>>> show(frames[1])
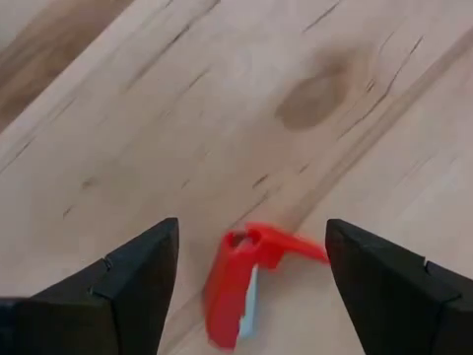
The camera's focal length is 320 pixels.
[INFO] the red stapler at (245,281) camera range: 4.3 inches
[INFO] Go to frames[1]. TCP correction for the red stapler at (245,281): left by 0.1 inches / down by 0.6 inches
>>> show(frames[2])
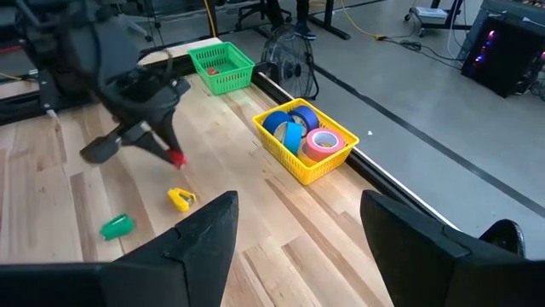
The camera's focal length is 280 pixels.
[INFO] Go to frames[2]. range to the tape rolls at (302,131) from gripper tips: 14.4 inches
